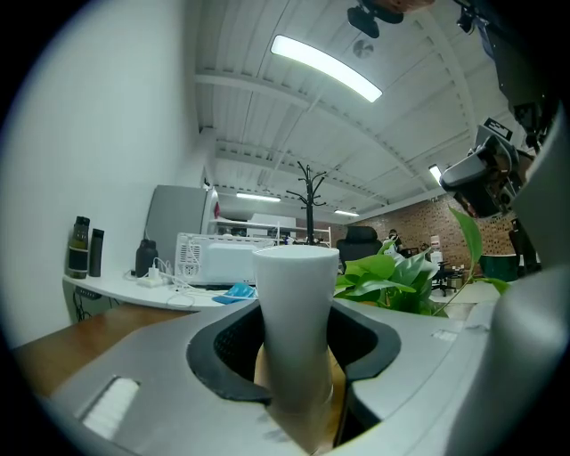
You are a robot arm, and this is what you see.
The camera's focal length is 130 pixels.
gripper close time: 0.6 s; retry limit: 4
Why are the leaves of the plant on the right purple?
The plant's leaves aren't purple; they are green.
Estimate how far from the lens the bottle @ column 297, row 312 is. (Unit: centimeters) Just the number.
7.4
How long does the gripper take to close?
0.6 s
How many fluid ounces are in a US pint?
16 fluid ounces
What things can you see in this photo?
I can see a white cup, a gripper, a leafy green plant, some bottles, a black coat stand, a black chair and ceiling lights.
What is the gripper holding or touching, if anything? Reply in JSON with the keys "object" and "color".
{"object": "cup", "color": "white"}
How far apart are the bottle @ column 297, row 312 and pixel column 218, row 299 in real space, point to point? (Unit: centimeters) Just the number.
44.8
